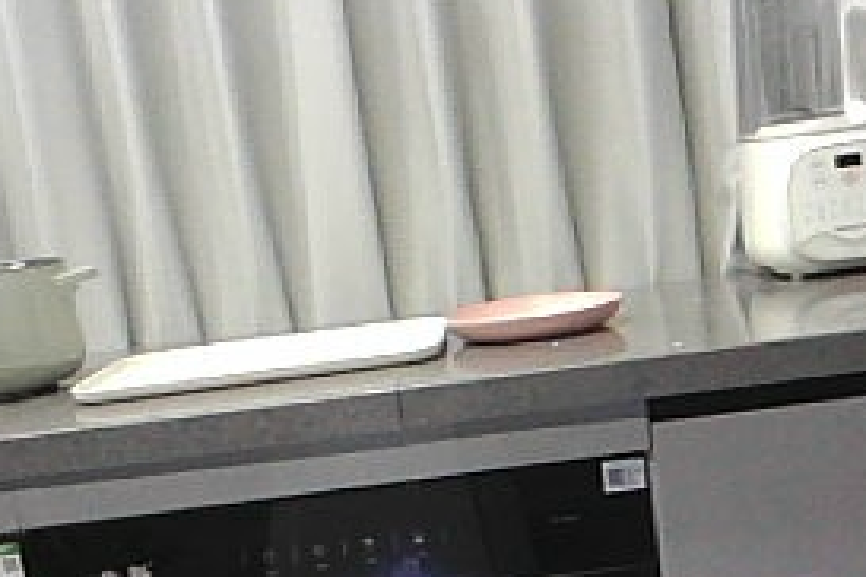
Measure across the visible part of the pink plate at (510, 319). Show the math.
Real size ≈ 17.9 cm
Endpoints: (448, 326), (616, 309)
Size in pixels = sqrt((616 - 448)^2 + (326 - 309)^2) = 169 px
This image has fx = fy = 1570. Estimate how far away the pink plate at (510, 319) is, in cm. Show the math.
Depth = focal length * real size / size in pixels = 1570 * 17.9 / 169 = 166.3 cm
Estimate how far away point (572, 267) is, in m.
2.050
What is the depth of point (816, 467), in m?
1.474
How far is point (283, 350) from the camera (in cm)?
172.8
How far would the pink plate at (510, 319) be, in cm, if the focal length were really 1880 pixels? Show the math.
Depth = focal length * real size / size in pixels = 1880 * 17.9 / 169 = 199.1 cm
